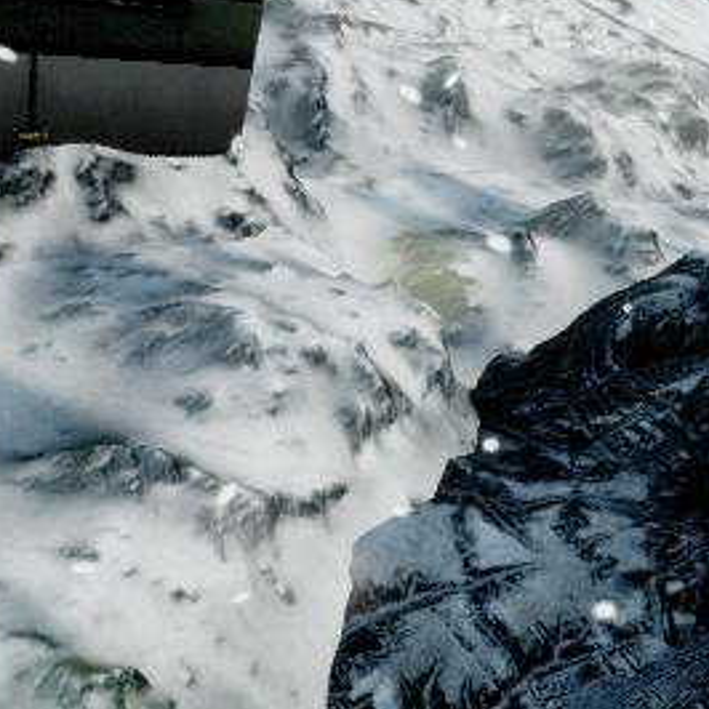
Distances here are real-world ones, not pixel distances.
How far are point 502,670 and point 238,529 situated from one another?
52.0 inches

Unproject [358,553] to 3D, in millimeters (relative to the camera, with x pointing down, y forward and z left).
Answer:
(999, 4223, -19)

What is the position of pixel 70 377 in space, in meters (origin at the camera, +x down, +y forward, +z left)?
(0.13, 4.62, 1.54)

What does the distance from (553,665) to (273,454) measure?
165cm

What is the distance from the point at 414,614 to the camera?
394 cm

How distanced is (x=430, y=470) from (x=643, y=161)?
802 cm

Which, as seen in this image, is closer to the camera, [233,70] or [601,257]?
[233,70]

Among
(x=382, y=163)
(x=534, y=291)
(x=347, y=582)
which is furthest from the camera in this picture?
(x=382, y=163)

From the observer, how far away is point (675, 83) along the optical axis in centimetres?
1556

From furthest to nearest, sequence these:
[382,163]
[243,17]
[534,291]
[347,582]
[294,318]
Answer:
1. [382,163]
2. [534,291]
3. [243,17]
4. [294,318]
5. [347,582]

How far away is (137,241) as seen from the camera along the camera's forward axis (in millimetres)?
6101

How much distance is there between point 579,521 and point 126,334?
2.70 meters

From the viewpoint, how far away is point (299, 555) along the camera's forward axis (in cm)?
400

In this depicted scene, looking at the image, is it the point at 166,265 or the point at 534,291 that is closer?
the point at 166,265

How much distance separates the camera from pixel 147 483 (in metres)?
3.70

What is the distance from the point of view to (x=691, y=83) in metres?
15.8

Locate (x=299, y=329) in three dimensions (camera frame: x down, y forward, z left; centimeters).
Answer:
(-13, 479, 31)

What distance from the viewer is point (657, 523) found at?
4416 millimetres

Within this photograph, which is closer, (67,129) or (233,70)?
(67,129)

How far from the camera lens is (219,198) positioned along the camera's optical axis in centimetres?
676

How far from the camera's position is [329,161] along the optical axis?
8.72 m

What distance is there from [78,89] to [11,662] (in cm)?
435

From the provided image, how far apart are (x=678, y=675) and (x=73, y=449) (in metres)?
2.88
